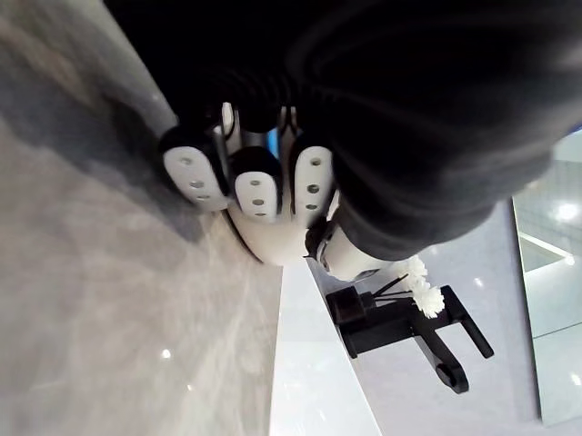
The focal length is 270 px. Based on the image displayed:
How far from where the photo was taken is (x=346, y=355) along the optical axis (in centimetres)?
33.5

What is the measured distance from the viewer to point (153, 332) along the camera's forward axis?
0.072 meters

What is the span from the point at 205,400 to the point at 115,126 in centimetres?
9.0

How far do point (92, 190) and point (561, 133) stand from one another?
9.6 cm

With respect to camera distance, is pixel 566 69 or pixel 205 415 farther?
pixel 205 415

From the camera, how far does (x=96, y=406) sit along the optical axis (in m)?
0.052

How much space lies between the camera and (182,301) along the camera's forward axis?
0.288 ft

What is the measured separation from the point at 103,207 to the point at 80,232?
1.0 centimetres

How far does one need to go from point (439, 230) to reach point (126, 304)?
0.255ft

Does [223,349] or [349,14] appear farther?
[223,349]

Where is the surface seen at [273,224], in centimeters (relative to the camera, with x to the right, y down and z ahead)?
(-1.4, -0.2, 15.5)

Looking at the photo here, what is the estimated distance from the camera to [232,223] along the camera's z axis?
0.511 ft

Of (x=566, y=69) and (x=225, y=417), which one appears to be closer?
(x=566, y=69)

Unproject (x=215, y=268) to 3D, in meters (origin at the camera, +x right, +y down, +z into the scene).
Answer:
(-0.035, 0.017, 0.117)

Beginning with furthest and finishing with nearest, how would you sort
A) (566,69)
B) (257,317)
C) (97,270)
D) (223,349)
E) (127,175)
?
(257,317) > (223,349) > (127,175) > (97,270) > (566,69)

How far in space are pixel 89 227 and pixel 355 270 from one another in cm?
7.8

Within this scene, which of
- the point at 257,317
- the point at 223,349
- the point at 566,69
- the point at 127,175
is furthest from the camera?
the point at 257,317

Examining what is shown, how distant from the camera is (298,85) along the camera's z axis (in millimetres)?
64

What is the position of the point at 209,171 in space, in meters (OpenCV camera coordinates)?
(-0.030, -0.019, 0.092)

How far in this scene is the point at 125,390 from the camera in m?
0.061

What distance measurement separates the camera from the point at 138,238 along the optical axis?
0.077m

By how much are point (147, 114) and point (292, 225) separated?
0.086 meters

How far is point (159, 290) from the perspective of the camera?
7.9cm
